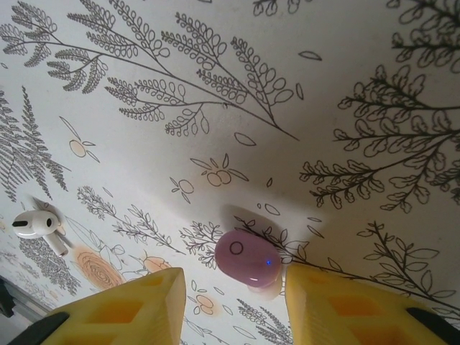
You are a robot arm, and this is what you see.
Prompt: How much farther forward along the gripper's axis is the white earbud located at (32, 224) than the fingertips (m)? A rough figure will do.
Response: 0.05

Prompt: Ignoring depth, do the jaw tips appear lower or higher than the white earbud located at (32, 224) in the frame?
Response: lower

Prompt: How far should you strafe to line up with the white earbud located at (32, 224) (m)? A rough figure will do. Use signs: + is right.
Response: -0.11

